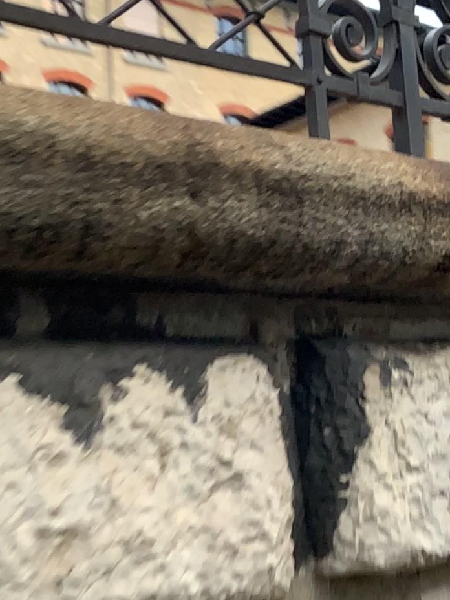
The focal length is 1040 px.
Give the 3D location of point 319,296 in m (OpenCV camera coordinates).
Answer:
(0.13, -0.01, 1.43)

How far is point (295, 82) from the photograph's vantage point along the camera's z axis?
1.57 metres

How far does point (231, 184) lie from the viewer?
1.19 m

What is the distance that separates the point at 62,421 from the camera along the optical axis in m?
1.14

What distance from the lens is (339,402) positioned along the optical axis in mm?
1425

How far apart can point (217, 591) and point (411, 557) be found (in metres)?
0.31

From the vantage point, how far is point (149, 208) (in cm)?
113

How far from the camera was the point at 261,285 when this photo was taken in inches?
52.5

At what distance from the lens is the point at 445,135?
1.76 metres

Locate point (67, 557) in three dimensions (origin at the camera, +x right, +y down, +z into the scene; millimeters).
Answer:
(-163, 267, 1116)

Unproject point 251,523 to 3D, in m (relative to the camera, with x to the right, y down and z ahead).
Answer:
(0.03, 0.27, 1.27)

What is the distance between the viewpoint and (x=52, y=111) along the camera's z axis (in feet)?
3.51

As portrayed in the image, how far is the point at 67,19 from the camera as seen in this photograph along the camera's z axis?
1.34m
